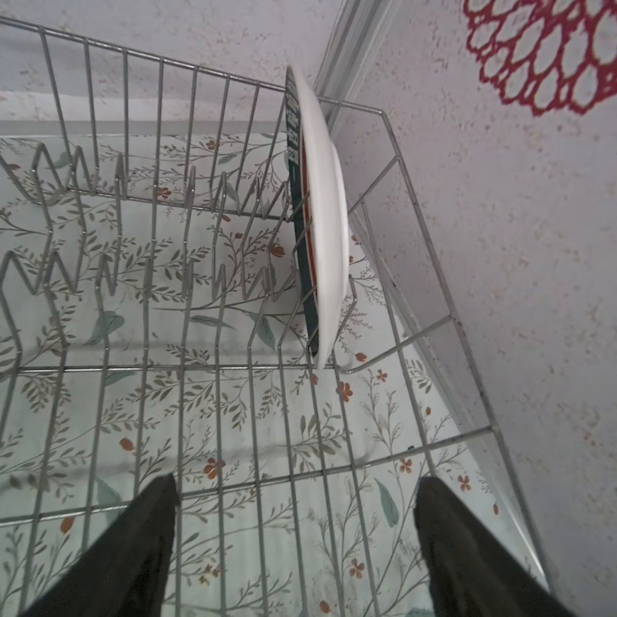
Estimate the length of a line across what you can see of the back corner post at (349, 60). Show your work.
True size ≈ 6.0 cm
Edge pixels: (325, 51), (369, 68)
Apparent size = √((369 − 325)² + (68 − 51)²) = 47 px
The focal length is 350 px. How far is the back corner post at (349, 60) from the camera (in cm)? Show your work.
Distance from the camera = focal length × true size / apparent size = 350 × 6.0 / 47 = 44.7 cm
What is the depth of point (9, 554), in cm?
20.0
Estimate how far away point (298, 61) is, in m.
0.44
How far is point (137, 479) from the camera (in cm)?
23.6
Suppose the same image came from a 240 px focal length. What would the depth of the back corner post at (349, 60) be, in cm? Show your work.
Distance from the camera = focal length × true size / apparent size = 240 × 6.0 / 47 = 30.6 cm
